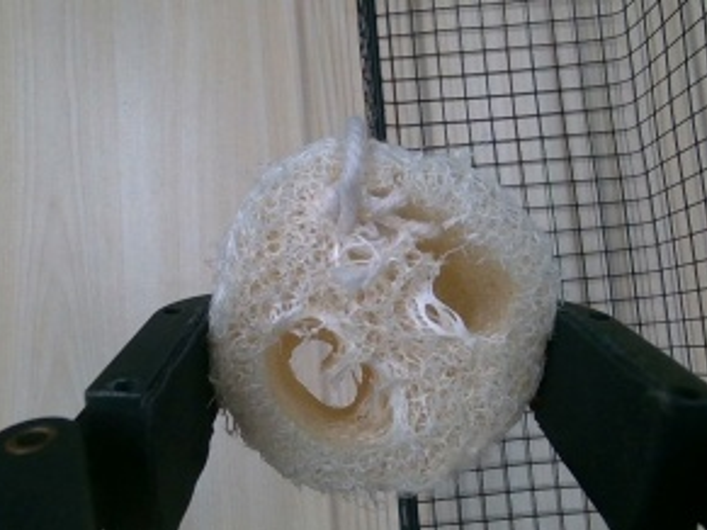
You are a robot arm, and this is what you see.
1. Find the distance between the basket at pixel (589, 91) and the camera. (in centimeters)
28.6
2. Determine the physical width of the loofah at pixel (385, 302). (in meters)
0.056
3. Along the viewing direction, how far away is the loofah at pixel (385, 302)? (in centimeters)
8.3
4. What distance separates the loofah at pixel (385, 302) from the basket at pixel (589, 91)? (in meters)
0.268
